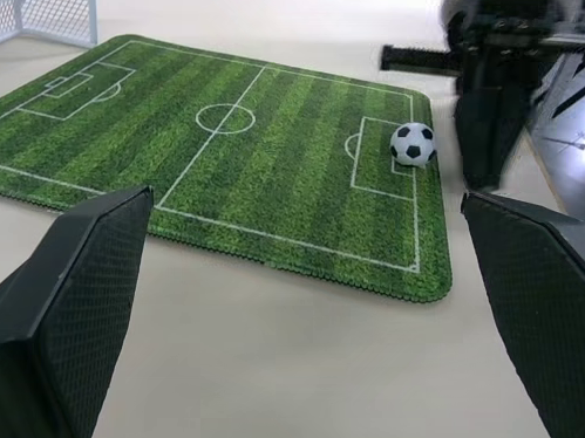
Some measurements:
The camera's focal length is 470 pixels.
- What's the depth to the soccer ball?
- 23.5 centimeters
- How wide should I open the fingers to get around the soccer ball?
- 2.2 centimeters
